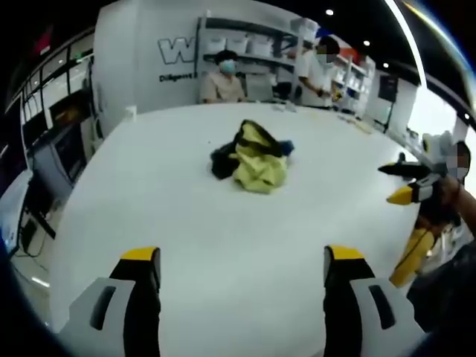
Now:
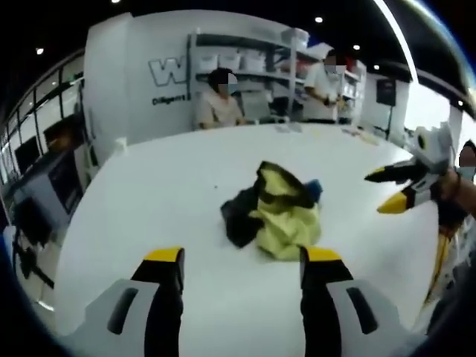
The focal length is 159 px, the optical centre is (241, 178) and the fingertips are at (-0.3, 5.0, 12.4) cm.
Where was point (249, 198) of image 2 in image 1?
[231, 145]
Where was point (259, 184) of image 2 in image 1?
[239, 134]
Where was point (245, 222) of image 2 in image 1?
[226, 160]
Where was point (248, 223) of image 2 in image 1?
[228, 162]
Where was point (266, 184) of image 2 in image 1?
[244, 133]
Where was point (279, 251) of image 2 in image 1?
[248, 182]
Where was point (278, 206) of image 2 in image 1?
[251, 150]
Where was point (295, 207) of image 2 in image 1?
[267, 155]
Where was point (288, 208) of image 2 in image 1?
[260, 155]
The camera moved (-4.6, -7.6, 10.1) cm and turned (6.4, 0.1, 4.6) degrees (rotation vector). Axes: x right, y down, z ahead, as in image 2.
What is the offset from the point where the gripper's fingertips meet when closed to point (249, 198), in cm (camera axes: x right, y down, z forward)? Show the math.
In image 1: (231, 145)
Lens distortion: small
Corrected for the turn = (231, 145) rotated by (-6.4, -0.1, -4.6) degrees = (229, 164)
Disparity in y = 164 - 198 = -34 px
Pixels from centre = 164 - 178 = -14 px
Depth = (focal length · move down - pixels from centre · move ahead) / disparity = (159 · (-7.6) - (-14) · 10.1) / (-34) = (-1208.4 - (-141.4)) / (-34) = -1067 / (-34) = 31.4 cm
Right of the camera = (x - centre x) · depth / focal length = (249 - 241) · 31.4 / 159 = 1.6 cm
Down from the camera = (y - centre y) · depth / focal length = (198 - 178) · 31.4 / 159 = 3.9 cm
From the fingertips = (right, down, depth) - fingertips = (1.6, 3.9, 31.4) - (-0.3, 5.0, 12.4) = (1.9, -1.1, 19.0) cm
If I closed now, would that point be between the fingertips? no
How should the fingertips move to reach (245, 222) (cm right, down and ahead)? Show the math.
In image 1: (226, 160)
Lens distortion: small
Corrected for the turn = (226, 160) rotated by (-6.4, -0.1, -4.6) degrees = (225, 179)
Disparity in y = 179 - 222 = -43 px
Pixels from centre = 179 - 178 = 1 px
Depth = (focal length · move down - pixels from centre · move ahead) / disparity = (159 · (-7.6) - 1 · 10.1) / (-43) = (-1208.4 - 10.1) / (-43) = -1218.5 / (-43) = 28.3 cm
Right of the camera ≈ 0.8 cm
Down from the camera ≈ 8.0 cm
From the fingertips = (right, down, depth) - fingertips = (0.8, 8.0, 28.3) - (-0.3, 5.0, 12.4) = (1.1, 3.0, 15.9) cm
If I closed now, would that point be between the fingertips? no
